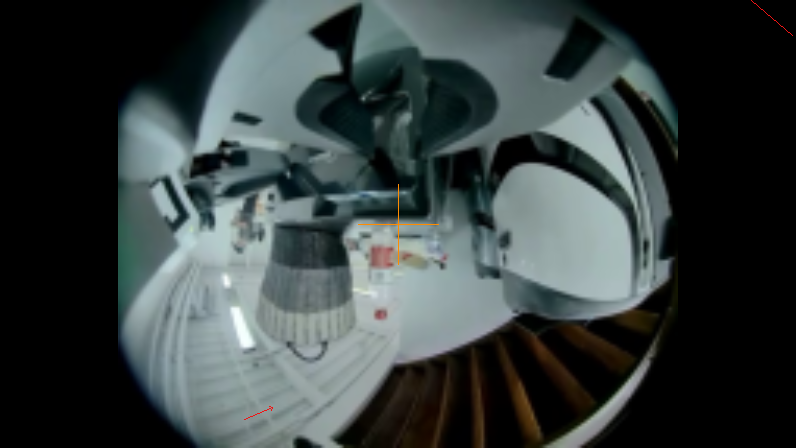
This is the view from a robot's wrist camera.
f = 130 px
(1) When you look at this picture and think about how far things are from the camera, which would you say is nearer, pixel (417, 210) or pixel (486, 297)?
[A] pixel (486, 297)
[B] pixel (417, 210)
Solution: [B]
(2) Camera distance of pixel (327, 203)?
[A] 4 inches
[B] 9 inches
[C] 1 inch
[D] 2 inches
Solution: [B]
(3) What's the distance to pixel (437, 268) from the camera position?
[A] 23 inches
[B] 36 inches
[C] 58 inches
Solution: [C]
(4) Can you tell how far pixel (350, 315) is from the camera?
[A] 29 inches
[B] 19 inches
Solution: [B]
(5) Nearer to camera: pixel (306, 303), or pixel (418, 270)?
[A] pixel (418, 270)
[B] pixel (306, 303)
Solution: [B]
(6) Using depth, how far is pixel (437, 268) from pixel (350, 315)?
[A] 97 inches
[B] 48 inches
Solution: [B]
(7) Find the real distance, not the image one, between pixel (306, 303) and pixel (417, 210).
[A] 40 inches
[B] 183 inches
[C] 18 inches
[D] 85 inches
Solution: [C]
